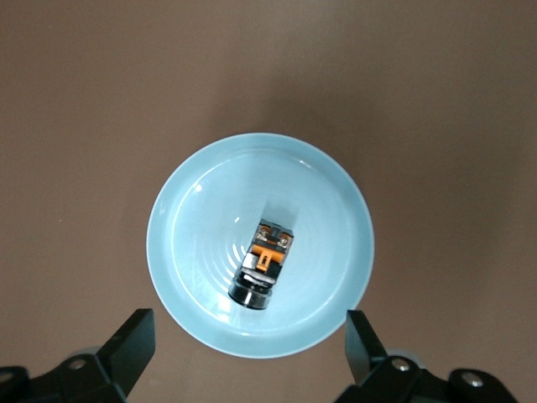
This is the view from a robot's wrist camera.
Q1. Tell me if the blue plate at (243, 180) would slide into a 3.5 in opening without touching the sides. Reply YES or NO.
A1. NO

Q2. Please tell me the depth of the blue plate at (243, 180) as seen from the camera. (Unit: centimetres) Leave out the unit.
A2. 27.2

